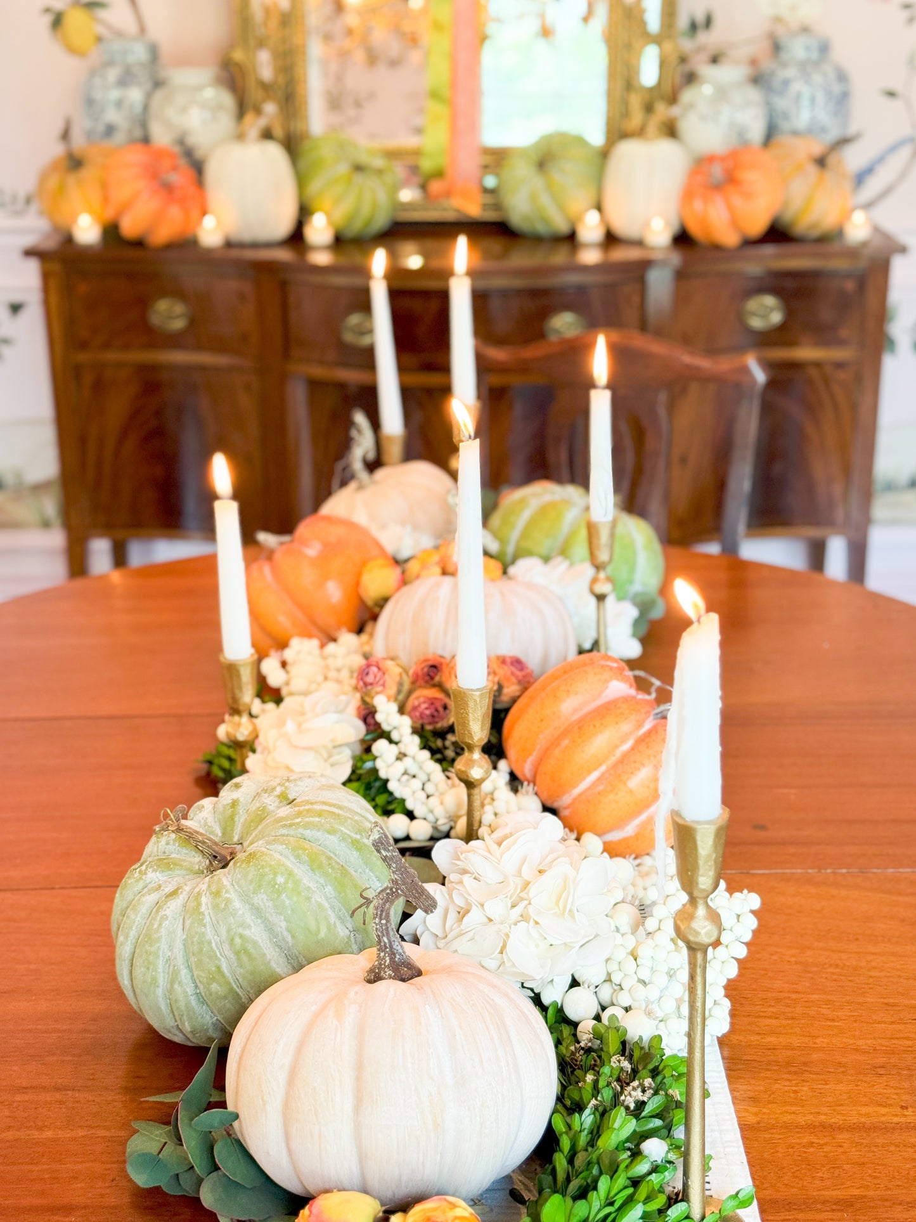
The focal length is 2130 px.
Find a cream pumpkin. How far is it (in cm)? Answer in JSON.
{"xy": [391, 1071], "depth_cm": 113.8}
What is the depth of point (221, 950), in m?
1.275
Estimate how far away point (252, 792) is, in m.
1.382
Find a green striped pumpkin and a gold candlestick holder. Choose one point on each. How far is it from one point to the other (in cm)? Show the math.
Green striped pumpkin: pixel (243, 902), depth ≈ 127.9 cm
Gold candlestick holder: pixel (473, 743), depth ≈ 139.3 cm
Gap in the image plane ≈ 16.4 cm
Depth gap = 139.3 - 127.9 = 11.4 cm
Distance = √(gap in the image plane² + depth gap²) = √(16.4² + 11.4²) = 20.0 cm
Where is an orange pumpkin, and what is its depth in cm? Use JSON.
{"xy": [590, 749], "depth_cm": 151.3}
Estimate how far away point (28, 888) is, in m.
1.541
